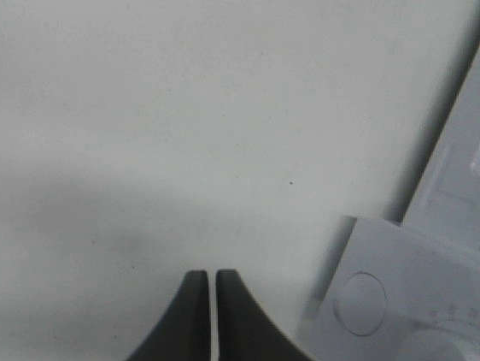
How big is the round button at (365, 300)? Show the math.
Actual size ≈ 3.1 cm
Endpoints: (345, 327), (379, 283)
Size in pixels = √((379 - 345)² + (327 - 283)²) = 56 px
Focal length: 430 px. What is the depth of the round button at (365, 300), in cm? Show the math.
Depth = focal length · actual size / size in pixels = 430 · 3.1 / 56 = 23.8 cm
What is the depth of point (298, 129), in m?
0.246
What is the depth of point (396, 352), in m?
0.207
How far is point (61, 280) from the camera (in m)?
0.225
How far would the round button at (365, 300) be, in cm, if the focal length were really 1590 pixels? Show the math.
Depth = focal length · actual size / size in pixels = 1590 · 3.1 / 56 = 88.0 cm
